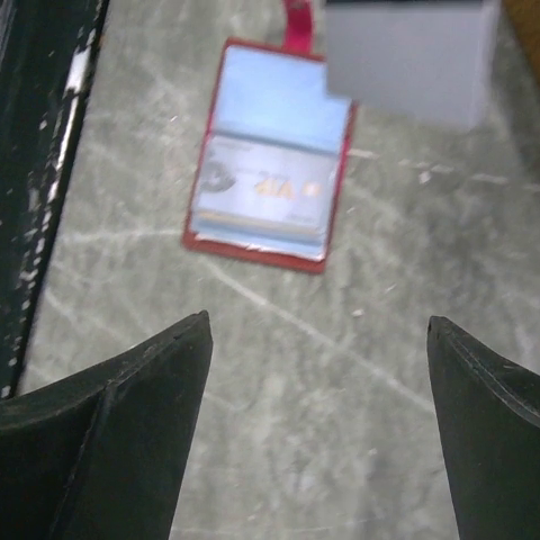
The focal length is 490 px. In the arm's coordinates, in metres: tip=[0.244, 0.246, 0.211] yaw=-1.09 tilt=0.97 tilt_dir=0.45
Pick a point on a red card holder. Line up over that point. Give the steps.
Red card holder: pixel (297, 38)
Where the gripper would land: (317, 321)
Gap right in the image ≈ -0.015 m
Gap up in the image ≈ 0.211 m
Image right, in the arm's axes = (cos(yaw), sin(yaw)) = (cos(-1.09), sin(-1.09)) = (0.462, -0.887)
Image up, in the arm's axes = (-sin(yaw), cos(yaw)) = (0.887, 0.462)
Move = gap right × image right + gap up × image up = -0.015 × (0.462, -0.887) + 0.211 × (0.887, 0.462) = (0.180, 0.111) m
New position = tip + move = (0.244, 0.246) + (0.180, 0.111) = (0.424, 0.357) m
Distance to move = √(0.180² + 0.111²) = 0.211 m
Lined up before moving (within 0.02 m)? 0.211 ≥ 0.02, so no
